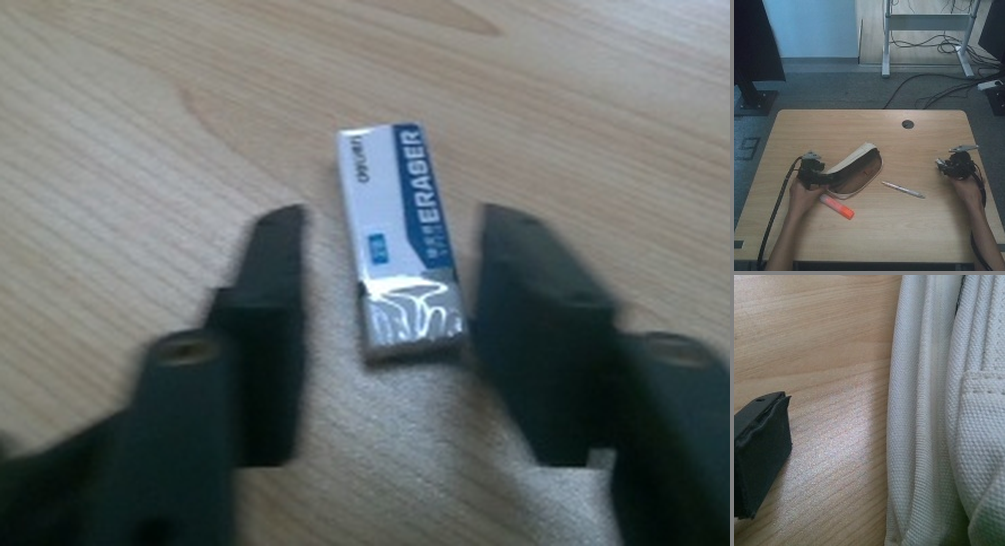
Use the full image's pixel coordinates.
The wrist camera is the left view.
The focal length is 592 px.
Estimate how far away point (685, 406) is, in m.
0.058
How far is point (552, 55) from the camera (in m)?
0.138
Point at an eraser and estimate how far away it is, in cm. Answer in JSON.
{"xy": [403, 237], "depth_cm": 10.7}
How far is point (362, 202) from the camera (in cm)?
11.0
